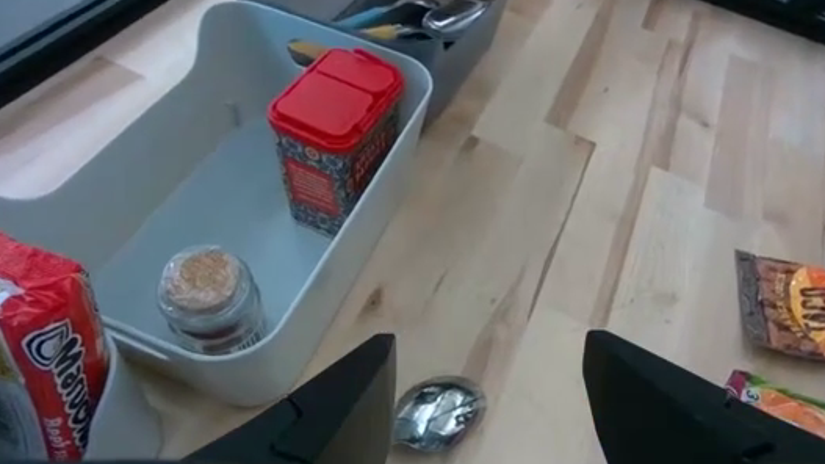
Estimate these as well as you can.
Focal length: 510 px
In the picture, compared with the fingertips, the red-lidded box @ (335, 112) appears higher.
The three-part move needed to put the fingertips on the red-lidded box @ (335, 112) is 6.3 centimeters to the left, 4.1 centimeters up and 15.5 centimeters forward.
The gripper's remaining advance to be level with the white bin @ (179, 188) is 20.4 centimeters.
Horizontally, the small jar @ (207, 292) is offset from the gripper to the left.
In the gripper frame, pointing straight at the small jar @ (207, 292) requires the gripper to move down.
